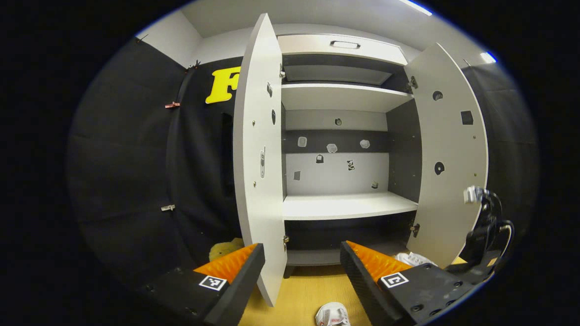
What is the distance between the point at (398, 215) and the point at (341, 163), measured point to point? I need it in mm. ~364 millimetres
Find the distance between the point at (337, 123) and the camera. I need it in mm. ~671 millimetres
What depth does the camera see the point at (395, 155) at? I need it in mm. ~580 millimetres
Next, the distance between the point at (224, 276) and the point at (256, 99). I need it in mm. ~243 millimetres
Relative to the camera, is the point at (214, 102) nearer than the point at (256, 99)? No
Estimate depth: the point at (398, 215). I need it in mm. ~495 millimetres
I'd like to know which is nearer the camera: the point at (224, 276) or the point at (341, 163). The point at (224, 276)
